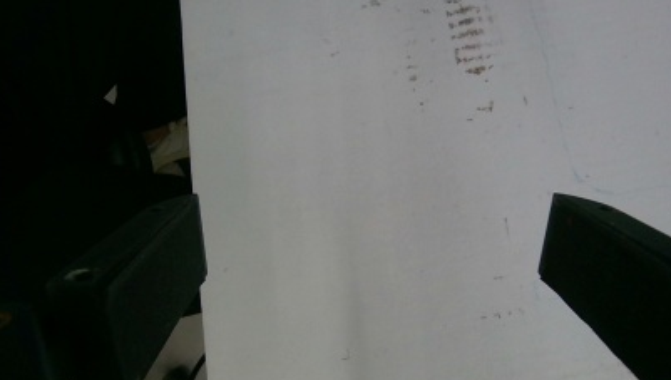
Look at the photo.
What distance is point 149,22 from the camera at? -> 47.9 cm
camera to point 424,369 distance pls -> 26.5 cm
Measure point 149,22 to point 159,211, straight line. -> 49.9 cm
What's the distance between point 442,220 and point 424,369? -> 11.1 cm
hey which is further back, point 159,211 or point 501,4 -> Point 501,4
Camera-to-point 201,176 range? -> 28.3 cm
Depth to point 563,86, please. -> 30.2 cm
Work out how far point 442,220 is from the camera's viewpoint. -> 28.2 cm
